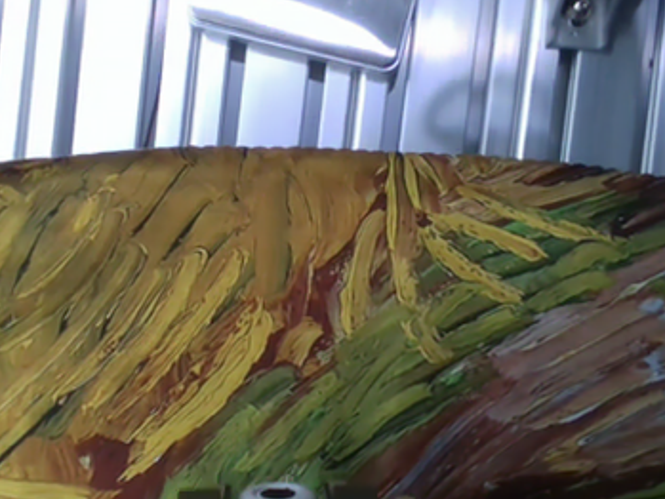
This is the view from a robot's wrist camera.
| point 254,256 depth from viewpoint (cm) | 42 |
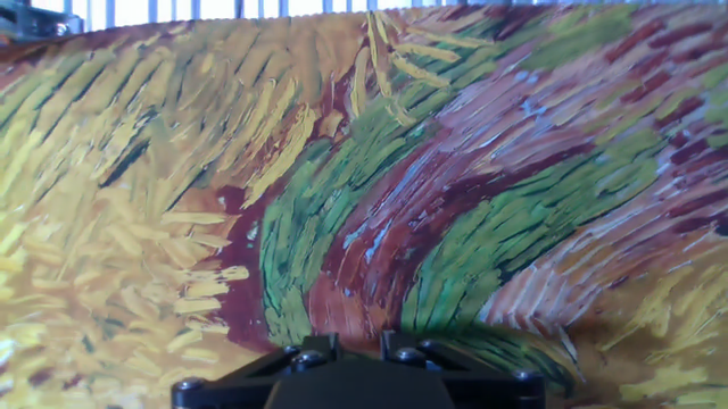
| point 149,181 depth from viewpoint (cm) | 46 |
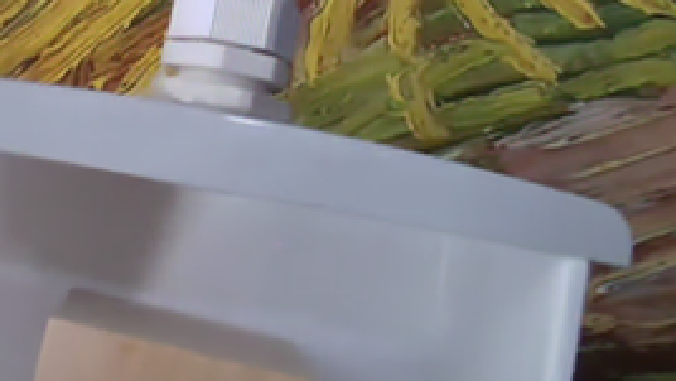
| point 263,94 depth from viewpoint (cm) | 24 |
